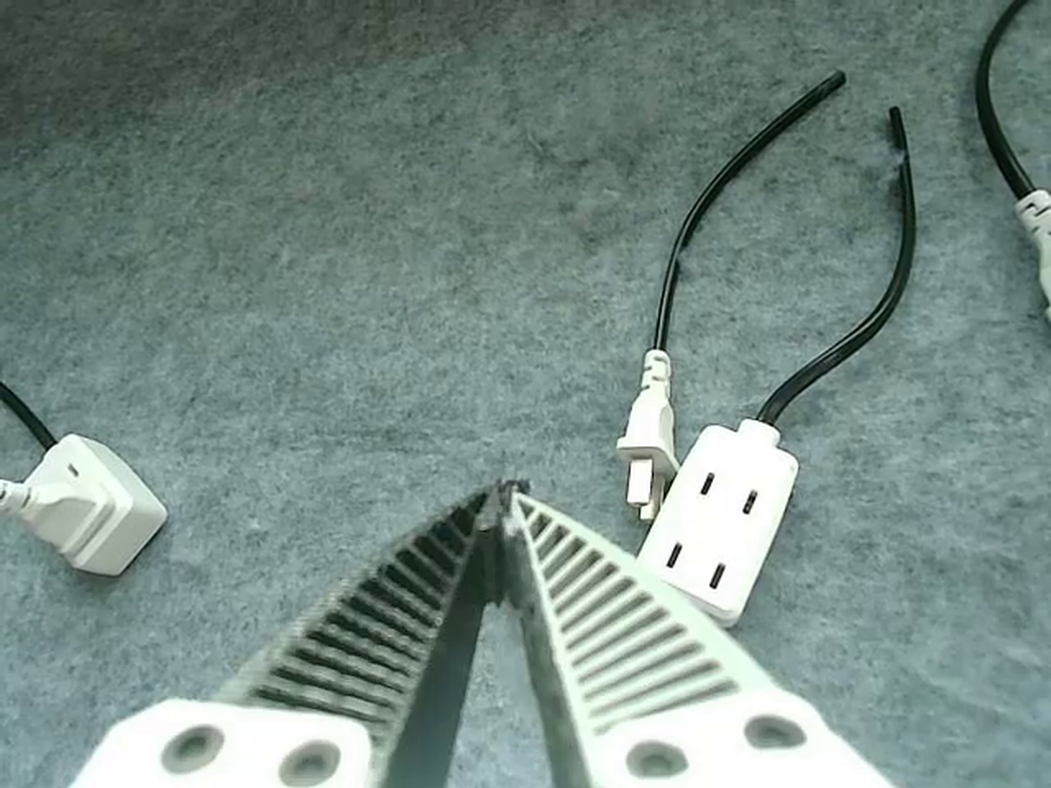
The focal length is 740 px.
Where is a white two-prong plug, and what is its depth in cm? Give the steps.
Position in the image: (82, 501)
Edge pixels: (51, 543), (116, 456)
Size in the image = sqrt((116 - 51)^2 + (543 - 456)^2) = 109 px
Physical size ≈ 3.7 cm
Distance = focal length * physical size / size in the image = 740 * 3.7 / 109 = 25.1 cm
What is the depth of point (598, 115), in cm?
28.4
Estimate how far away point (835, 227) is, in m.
0.241
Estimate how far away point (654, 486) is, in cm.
21.1
